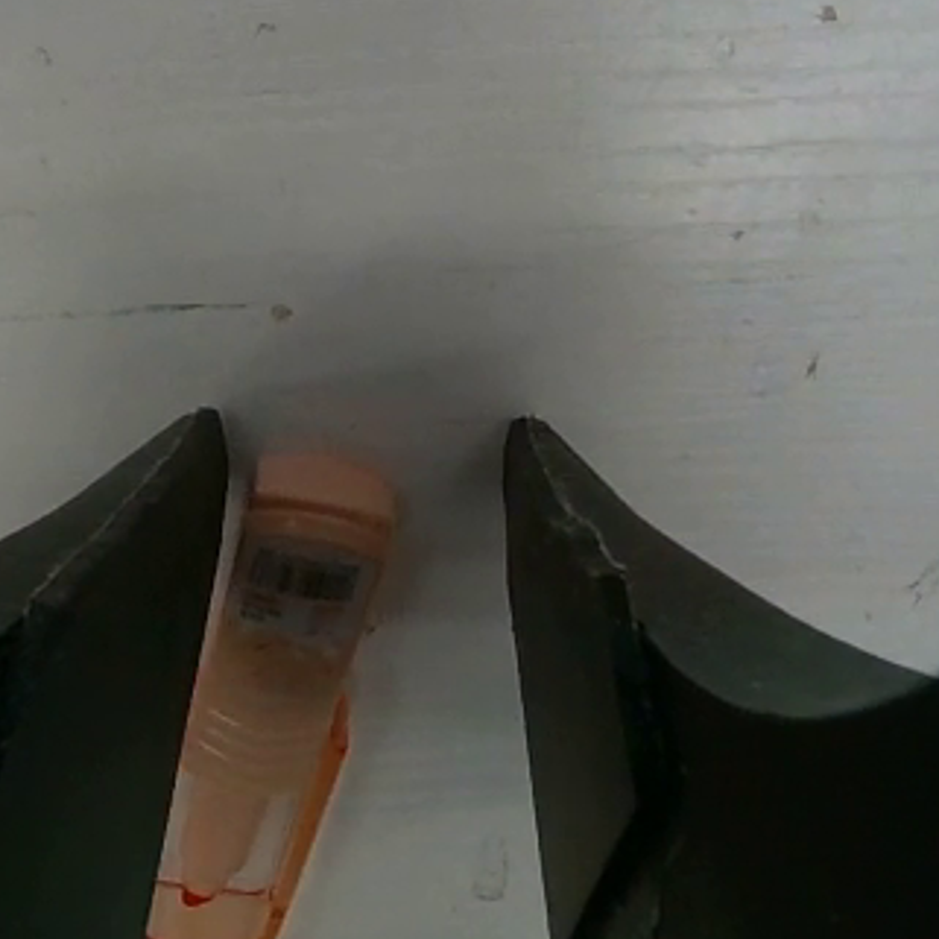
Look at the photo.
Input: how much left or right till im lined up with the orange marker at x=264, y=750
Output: The lateral offset of the orange marker at x=264, y=750 from the gripper fingertips is 1.3 cm left.
